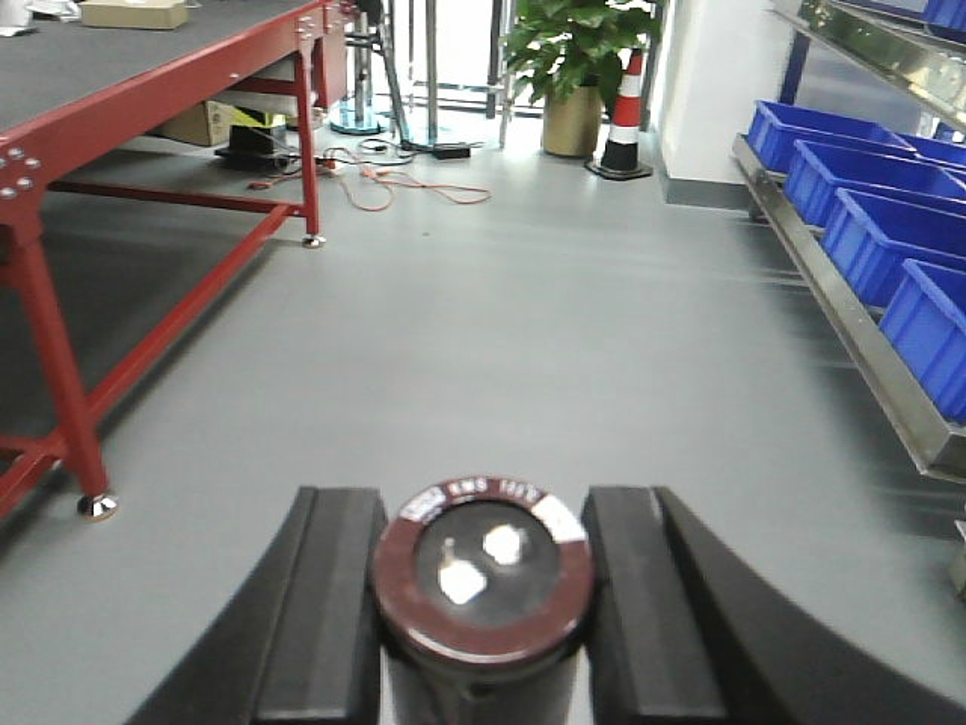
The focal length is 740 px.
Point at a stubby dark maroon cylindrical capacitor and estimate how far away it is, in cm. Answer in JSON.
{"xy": [480, 565], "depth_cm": 10.2}
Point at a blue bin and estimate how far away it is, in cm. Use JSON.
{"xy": [924, 320], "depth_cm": 146.0}
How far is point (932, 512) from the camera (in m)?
1.637
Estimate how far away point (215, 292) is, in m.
2.083
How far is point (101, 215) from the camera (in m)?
2.751
